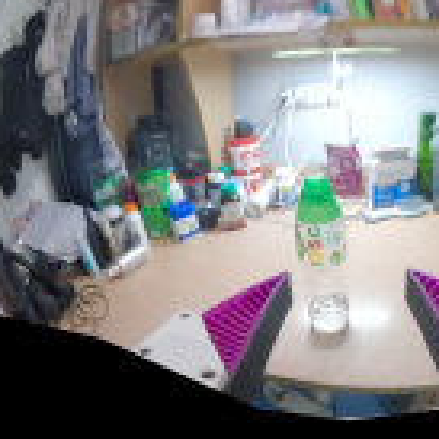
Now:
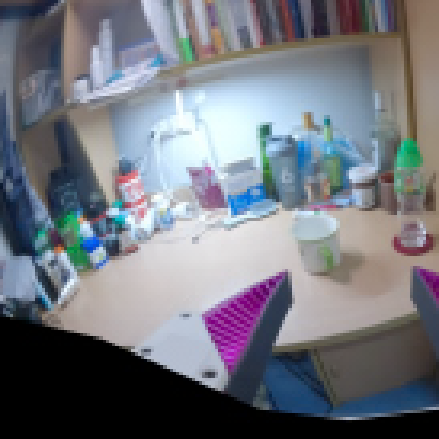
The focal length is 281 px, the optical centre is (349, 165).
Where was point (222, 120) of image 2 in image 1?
[369, 100]
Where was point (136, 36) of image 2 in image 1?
out of view
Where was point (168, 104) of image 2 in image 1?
[310, 69]
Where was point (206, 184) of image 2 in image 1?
[348, 167]
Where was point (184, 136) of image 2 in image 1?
[325, 108]
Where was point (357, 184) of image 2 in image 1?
out of view
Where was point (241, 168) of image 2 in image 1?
[396, 156]
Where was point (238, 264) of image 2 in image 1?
[390, 269]
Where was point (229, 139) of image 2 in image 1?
[372, 122]
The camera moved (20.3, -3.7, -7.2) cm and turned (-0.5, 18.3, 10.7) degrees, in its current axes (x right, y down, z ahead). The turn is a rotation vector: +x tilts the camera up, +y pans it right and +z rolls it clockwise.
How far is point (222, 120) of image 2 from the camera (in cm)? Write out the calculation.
Same point in image 1: (369, 100)
Lens distortion: too large to triangulate
Depth by eye ≈ 95.8 cm
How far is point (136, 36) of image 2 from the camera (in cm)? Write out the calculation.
Same point in image 1: out of view, so can't triangulate
Depth by eye ≈ 71.1 cm
